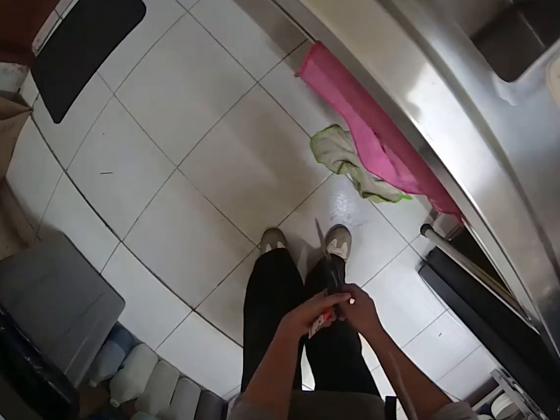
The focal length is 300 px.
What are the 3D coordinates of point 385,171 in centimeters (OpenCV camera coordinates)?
(18.6, -6.9, 50.6)

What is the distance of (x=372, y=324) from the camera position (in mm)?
491

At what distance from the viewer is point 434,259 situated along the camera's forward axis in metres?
0.99

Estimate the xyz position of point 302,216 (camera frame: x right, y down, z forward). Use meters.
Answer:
(0.078, 0.023, 1.048)

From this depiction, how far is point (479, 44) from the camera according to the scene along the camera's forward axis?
1.292ft

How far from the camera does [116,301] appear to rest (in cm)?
107.0

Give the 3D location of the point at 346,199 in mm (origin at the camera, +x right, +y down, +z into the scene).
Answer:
(235, -38, 1039)

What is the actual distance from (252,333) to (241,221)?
0.38 m

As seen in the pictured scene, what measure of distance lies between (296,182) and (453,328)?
97.8cm

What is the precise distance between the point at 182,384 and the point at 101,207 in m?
0.83

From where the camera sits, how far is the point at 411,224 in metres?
1.02

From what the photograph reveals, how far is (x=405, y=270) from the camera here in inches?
41.82

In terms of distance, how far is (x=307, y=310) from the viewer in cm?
53.4

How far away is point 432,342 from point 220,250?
102.7cm

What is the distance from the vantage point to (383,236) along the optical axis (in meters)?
1.03

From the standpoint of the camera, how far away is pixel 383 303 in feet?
3.65
